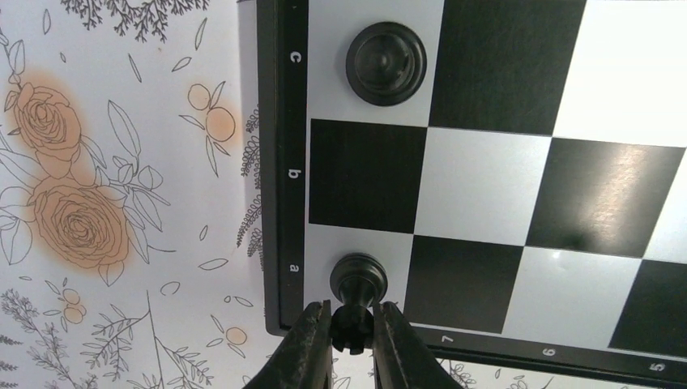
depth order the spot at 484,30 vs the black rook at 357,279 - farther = the black rook at 357,279
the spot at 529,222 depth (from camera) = 0.097 metres
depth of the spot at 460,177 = 0.096 metres
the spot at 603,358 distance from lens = 0.109 metres
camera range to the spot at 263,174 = 0.104 metres
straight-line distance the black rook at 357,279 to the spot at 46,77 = 0.127 metres
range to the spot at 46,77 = 0.121 metres
